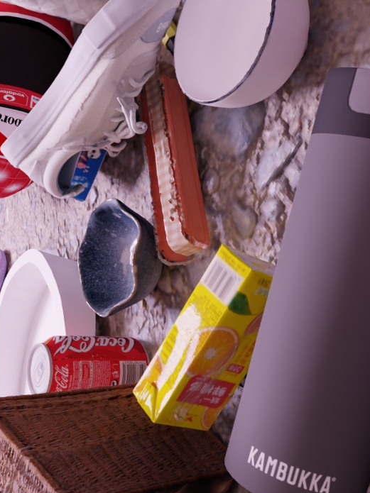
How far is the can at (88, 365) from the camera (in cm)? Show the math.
Edge pixels: (27, 368), (148, 358)
Real span ≈ 11.3 cm
Span in pixels = √((148 − 27)² + (368 − 358)²) = 121 px
Focal length ≈ 650 px
Distance from the camera = focal length × real span ÷ span in pixels = 650 × 11.3 ÷ 121 = 60.7 cm
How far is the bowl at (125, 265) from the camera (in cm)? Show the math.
Edge pixels: (114, 198), (114, 313)
Real span ≈ 10.9 cm
Span in pixels = 313 − 198 = 115 px
Distance from the camera = focal length × real span ÷ span in pixels = 650 × 10.9 ÷ 115 = 61.6 cm
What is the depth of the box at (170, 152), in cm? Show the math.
Edge pixels: (158, 67), (188, 262)
Real span ≈ 17.6 cm
Span in pixels = √((188 − 158)² + (262 − 67)²) = 197 px
Distance from the camera = focal length × real span ÷ span in pixels = 650 × 17.6 ÷ 197 = 58.1 cm
